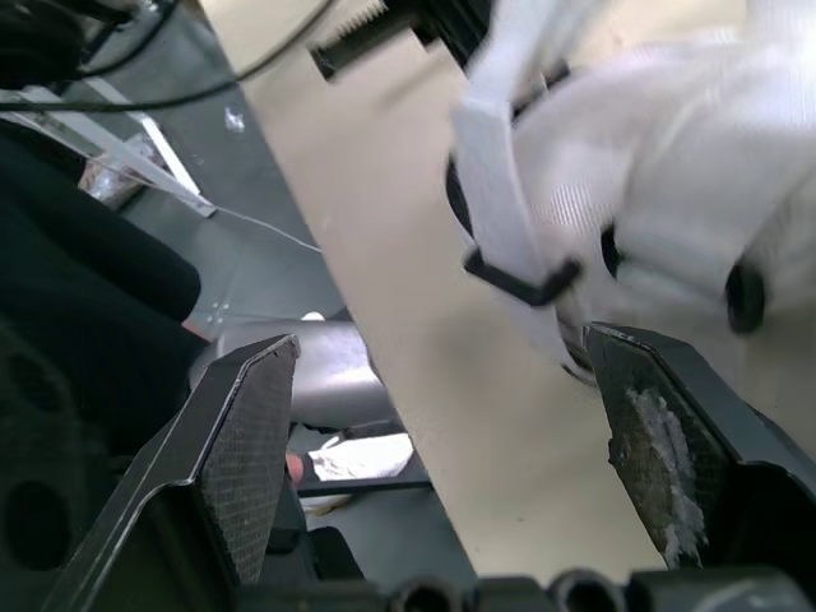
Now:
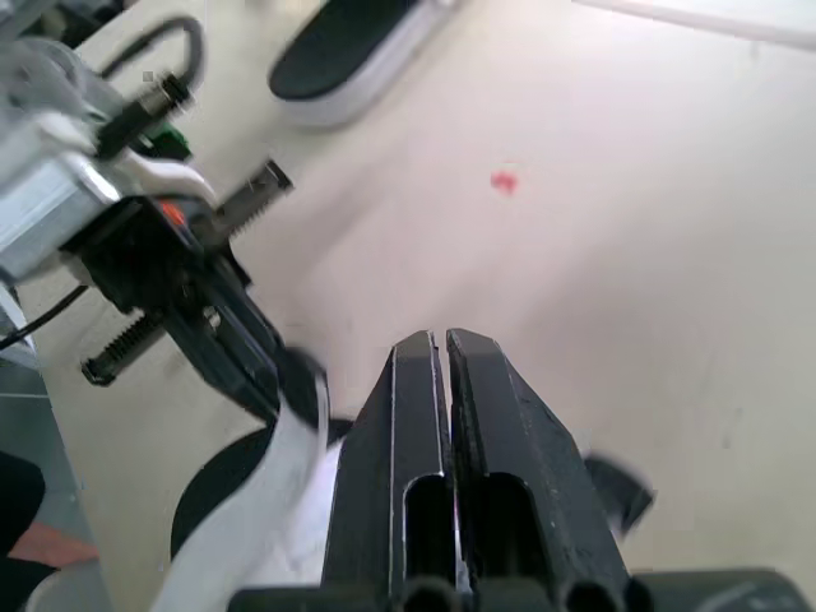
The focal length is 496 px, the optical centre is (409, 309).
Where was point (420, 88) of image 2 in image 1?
out of view
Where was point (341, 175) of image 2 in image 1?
out of view
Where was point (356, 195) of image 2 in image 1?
out of view
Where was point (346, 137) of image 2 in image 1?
out of view
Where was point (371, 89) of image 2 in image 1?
out of view
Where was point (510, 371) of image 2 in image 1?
on the gripper
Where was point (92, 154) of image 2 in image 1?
out of view
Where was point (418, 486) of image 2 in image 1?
on the gripper
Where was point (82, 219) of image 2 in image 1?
out of view
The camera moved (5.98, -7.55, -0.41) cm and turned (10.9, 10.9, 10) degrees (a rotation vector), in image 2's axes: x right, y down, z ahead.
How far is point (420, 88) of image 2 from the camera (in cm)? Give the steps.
Match in image 1: out of view, so can't triangulate
Estimated depth ≈ 28.4 cm
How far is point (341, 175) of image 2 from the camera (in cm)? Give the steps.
Match in image 1: out of view, so can't triangulate
Estimated depth ≈ 27.4 cm
